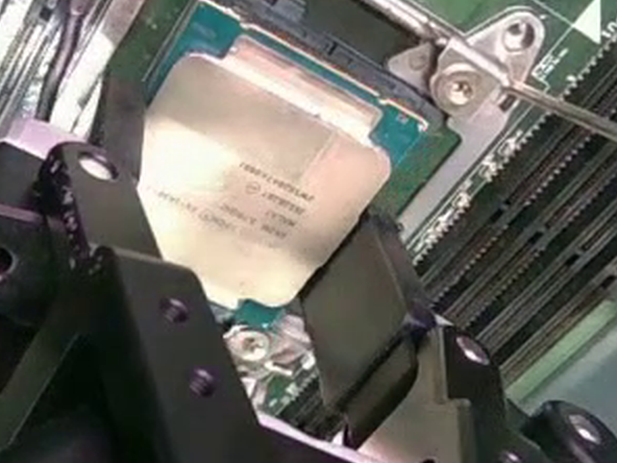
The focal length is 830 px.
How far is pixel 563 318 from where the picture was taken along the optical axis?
192mm

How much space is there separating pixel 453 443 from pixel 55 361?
47 millimetres

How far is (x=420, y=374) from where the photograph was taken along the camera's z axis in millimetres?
121

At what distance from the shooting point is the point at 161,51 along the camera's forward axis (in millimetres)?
150

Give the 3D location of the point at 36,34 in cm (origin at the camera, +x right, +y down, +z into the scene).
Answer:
(-5.0, -3.6, 14.6)

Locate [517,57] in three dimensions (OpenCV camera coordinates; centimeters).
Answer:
(3.8, -3.2, 15.7)

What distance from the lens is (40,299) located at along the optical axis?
10.4 cm

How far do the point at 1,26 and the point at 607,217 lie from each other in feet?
0.412

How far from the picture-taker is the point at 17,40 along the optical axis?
0.478ft

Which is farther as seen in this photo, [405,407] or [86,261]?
[405,407]

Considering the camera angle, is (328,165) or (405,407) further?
(328,165)

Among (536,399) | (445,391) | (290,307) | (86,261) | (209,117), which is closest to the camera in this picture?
(86,261)

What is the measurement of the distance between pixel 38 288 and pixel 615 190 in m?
0.122

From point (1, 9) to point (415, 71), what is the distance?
0.077 meters

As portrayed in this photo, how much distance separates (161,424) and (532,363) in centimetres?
14.3

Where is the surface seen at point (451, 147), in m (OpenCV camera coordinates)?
(0.027, -0.017, 0.167)

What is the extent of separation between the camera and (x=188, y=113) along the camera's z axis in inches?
5.31

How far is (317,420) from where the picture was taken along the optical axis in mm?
200

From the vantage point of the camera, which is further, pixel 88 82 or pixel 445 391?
pixel 88 82

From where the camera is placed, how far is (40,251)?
10.2cm

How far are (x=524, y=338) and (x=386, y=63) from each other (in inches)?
2.96

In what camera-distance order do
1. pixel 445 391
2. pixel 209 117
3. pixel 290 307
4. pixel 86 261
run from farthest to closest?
pixel 290 307, pixel 209 117, pixel 445 391, pixel 86 261

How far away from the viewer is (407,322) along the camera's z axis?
12.9cm
